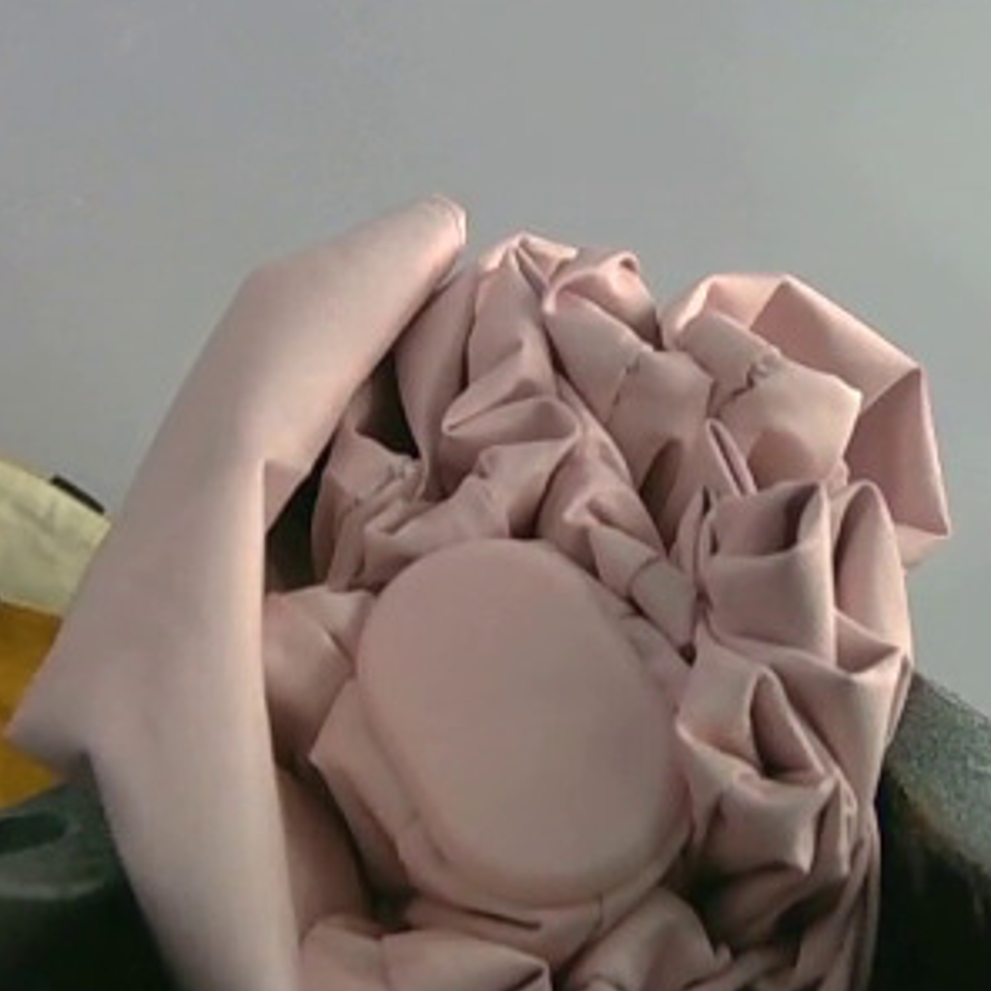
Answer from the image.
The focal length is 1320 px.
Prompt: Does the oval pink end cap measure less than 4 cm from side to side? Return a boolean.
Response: True

